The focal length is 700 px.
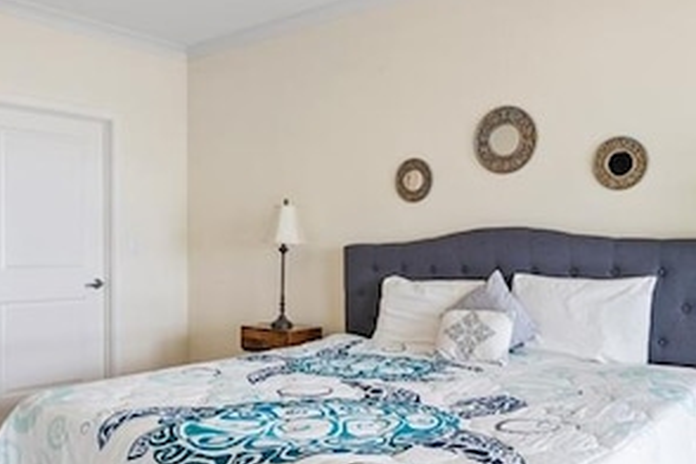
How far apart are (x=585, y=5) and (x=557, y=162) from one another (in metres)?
0.76

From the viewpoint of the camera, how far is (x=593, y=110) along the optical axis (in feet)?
11.3

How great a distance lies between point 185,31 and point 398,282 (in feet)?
8.03

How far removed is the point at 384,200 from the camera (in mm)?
4210

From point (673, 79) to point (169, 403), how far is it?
2.58 meters

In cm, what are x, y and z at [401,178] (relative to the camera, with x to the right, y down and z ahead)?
(31, -31, 413)

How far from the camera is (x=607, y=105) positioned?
3.41 metres

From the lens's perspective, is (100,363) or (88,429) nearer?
(88,429)

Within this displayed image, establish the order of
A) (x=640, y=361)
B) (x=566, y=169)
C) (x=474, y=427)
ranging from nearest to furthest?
(x=474, y=427)
(x=640, y=361)
(x=566, y=169)

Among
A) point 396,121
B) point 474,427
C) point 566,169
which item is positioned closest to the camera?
point 474,427

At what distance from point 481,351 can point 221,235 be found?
102 inches

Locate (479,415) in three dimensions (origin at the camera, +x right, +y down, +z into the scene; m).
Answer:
(0.39, 0.56, 2.11)

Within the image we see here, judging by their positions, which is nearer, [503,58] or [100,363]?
[503,58]

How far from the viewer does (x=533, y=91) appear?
11.9 feet

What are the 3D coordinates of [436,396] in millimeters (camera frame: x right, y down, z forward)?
(298, 561, 2364)

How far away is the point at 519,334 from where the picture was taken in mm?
3160

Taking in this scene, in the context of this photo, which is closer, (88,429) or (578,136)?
(88,429)

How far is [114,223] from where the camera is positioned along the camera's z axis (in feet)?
15.8

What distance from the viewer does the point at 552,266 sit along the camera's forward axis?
343 cm

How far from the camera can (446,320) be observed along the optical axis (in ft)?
10.6

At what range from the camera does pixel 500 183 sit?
3737 mm

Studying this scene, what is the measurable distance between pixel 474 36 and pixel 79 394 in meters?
2.72

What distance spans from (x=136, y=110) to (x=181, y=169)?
21.7 inches
